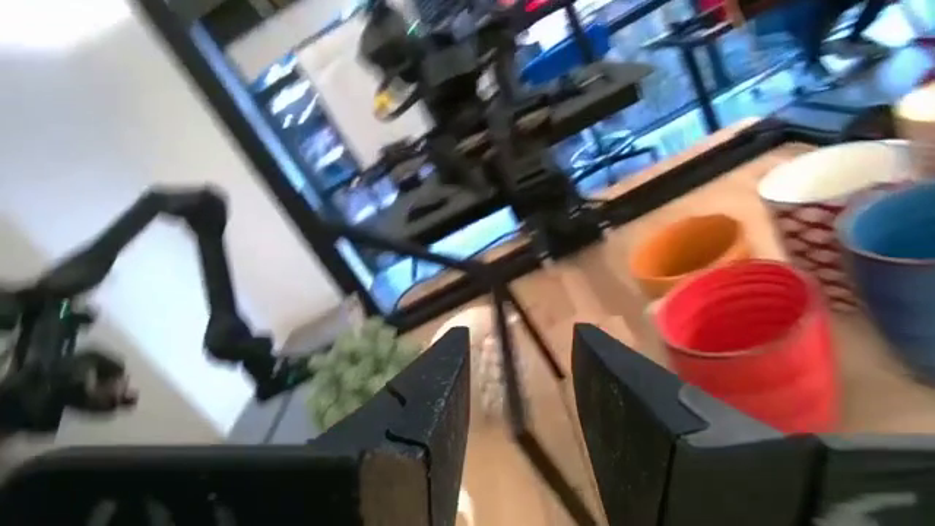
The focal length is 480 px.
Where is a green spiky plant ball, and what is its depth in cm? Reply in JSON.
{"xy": [368, 357], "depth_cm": 53.0}
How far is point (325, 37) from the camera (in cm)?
322.7
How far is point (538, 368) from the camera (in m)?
0.561
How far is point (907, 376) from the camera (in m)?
0.295
